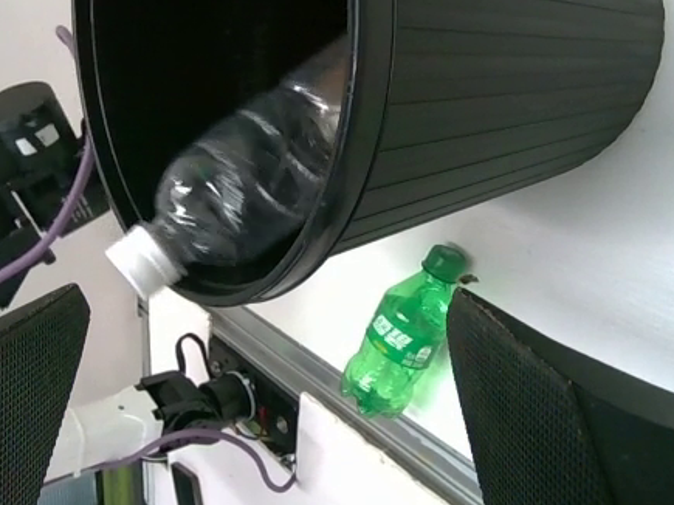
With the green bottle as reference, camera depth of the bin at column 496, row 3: closer.
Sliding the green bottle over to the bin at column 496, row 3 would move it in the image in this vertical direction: up.
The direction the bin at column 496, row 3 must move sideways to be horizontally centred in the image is left.
